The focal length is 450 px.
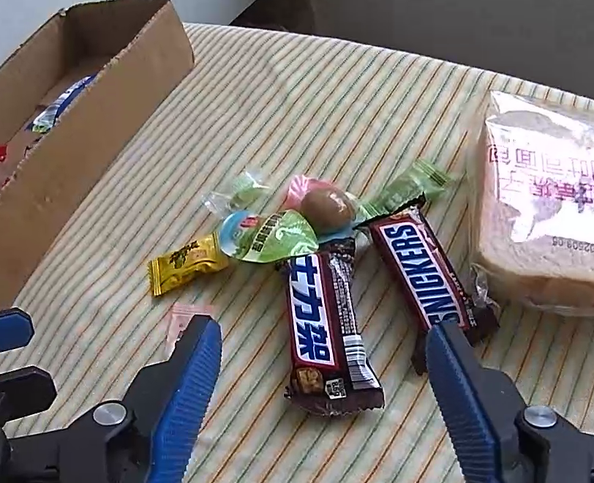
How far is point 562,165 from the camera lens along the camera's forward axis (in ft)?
0.583

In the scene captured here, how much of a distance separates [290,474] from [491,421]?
0.411ft

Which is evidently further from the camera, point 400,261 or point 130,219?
point 130,219

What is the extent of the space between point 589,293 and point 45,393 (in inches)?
8.41

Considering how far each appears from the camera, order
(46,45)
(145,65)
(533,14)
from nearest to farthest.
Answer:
(145,65) < (46,45) < (533,14)

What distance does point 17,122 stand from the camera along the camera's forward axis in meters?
0.361

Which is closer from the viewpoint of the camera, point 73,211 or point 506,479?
point 506,479

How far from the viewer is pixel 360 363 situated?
7.16 inches

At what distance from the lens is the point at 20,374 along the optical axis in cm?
13.5

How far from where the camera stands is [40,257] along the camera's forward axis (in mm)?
270

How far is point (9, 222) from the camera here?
234mm

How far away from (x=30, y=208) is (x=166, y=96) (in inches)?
5.55

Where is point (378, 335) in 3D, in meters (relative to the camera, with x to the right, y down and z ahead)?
(0.037, 0.043, 0.201)

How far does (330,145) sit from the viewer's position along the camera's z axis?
0.264 m

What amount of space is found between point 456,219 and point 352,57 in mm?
152

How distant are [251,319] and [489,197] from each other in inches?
4.96

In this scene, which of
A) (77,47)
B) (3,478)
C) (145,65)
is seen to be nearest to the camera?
(3,478)

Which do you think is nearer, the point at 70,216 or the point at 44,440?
the point at 44,440

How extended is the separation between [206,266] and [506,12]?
25.22 inches

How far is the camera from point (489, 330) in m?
0.183

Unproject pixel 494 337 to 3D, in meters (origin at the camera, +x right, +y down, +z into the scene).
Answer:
(0.088, 0.044, 0.186)

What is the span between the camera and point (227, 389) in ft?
0.660

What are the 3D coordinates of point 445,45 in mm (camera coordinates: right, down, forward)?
(261, -346, 714)
